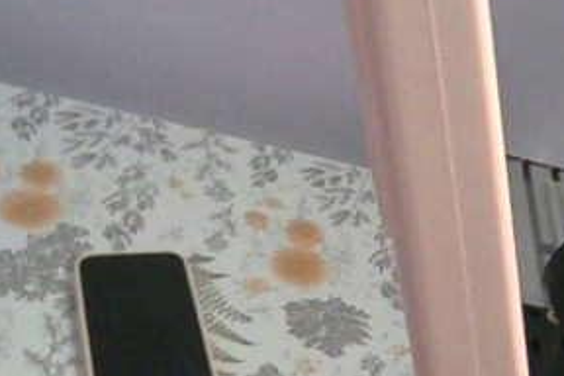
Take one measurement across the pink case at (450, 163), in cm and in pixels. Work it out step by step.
Physical size ~ 1.3 cm
Endpoints: (374, 177), (504, 154)
Apparent size = sqrt((504 - 374)**2 + (177 - 154)**2) = 132 px
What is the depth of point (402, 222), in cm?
8.4
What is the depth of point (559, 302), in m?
0.512
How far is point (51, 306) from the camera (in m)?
0.545
